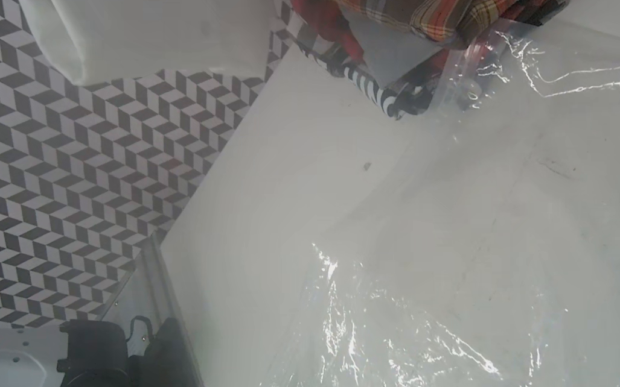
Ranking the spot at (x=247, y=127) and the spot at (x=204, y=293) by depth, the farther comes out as the spot at (x=247, y=127).
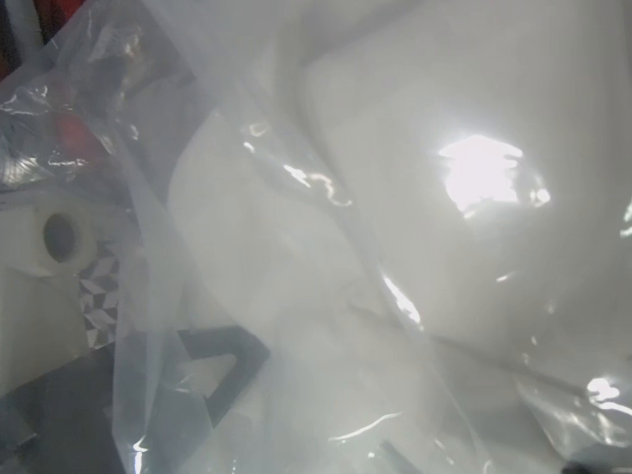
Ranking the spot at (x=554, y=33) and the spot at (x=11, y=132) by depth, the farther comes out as the spot at (x=11, y=132).
